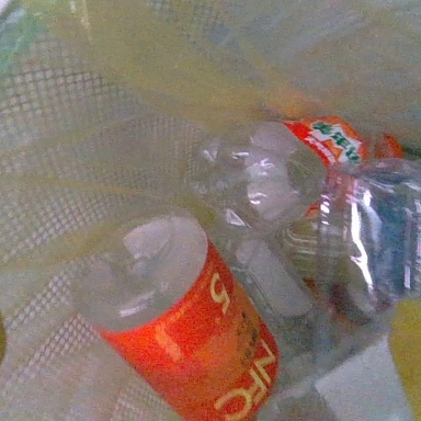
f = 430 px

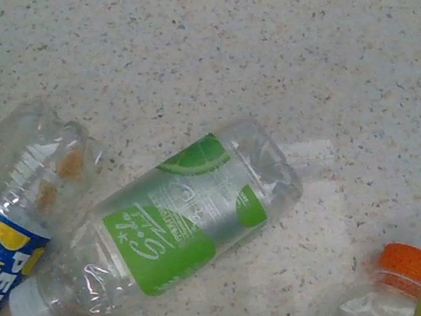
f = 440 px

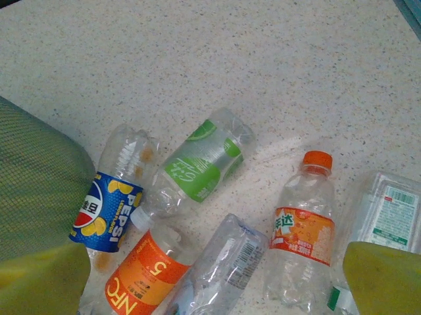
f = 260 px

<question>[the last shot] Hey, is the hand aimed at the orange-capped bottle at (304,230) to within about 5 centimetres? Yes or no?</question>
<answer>no</answer>
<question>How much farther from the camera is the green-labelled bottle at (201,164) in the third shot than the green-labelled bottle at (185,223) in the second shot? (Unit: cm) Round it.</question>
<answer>5</answer>
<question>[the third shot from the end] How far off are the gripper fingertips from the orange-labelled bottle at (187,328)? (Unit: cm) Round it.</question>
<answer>7</answer>
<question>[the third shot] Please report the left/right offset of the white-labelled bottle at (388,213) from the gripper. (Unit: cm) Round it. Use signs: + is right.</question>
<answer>15</answer>
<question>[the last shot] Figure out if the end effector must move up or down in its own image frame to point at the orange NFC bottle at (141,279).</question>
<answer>down</answer>
